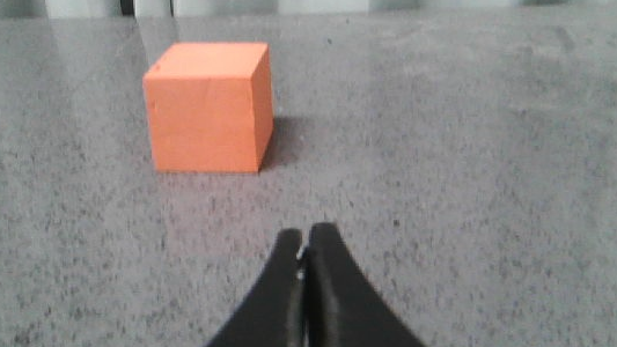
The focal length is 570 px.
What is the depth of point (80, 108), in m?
0.428
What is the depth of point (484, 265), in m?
0.252
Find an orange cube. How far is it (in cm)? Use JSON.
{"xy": [207, 89], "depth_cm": 31.1}
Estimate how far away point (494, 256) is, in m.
0.258
